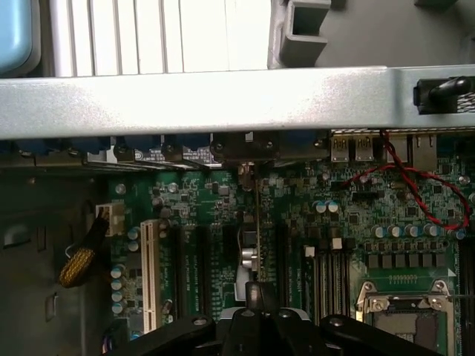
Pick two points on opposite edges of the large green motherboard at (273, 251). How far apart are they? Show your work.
Physical size ≈ 27.5 cm
Opposite edges: (111, 243), (459, 261)
Size in pixels = √((459 - 111)² + (261 - 243)²) = 348 px
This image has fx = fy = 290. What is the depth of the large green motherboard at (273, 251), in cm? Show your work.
Depth = focal length × physical size / size in pixels = 290 × 27.5 / 348 = 22.9 cm
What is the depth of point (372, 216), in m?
0.229
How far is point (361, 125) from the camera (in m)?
0.079
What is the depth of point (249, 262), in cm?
17.0
